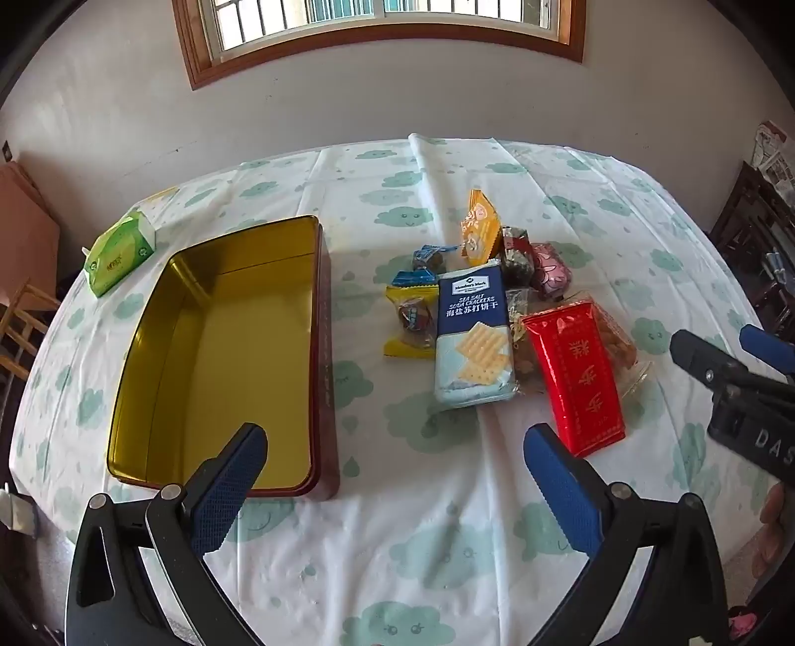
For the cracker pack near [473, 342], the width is 5.1 cm.
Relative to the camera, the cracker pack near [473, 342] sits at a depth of 20.0 cm.
